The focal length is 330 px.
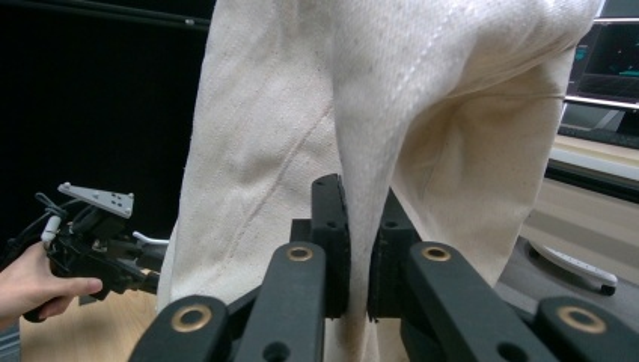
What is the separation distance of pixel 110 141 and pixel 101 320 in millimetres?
745

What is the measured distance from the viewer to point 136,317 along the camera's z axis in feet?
1.464

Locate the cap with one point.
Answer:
(377, 113)

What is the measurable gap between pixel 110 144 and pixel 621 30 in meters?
1.922

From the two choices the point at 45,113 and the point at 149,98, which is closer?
the point at 45,113

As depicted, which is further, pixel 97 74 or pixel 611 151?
pixel 611 151

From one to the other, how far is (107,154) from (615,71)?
1.919 meters

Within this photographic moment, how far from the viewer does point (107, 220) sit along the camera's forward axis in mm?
361

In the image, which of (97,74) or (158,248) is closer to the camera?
(158,248)

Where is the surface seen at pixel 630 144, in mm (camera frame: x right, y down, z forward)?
(1165, -137, 1217)

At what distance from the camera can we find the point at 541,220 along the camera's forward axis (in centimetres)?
113.7

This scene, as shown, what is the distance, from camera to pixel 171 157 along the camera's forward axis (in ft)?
3.723

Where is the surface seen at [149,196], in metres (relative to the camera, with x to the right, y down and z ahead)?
(-0.586, 0.056, 1.132)

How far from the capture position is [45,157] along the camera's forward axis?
932 millimetres

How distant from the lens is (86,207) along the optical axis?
35.8 centimetres

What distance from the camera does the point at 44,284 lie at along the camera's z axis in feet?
1.106

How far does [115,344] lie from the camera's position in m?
0.403

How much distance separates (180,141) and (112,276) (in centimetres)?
84.8
